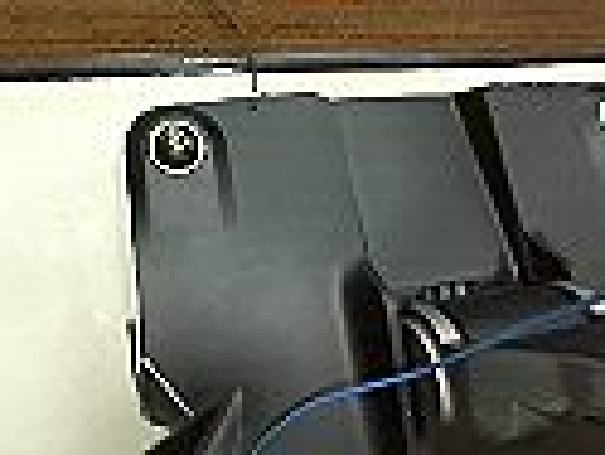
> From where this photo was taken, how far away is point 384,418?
40.4 centimetres.
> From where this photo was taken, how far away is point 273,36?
75.9 centimetres.
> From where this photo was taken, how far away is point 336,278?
43.9 centimetres.
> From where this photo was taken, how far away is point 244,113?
46.1 centimetres.
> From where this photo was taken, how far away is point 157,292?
40.9 centimetres.
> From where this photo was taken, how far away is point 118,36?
70.5 centimetres.
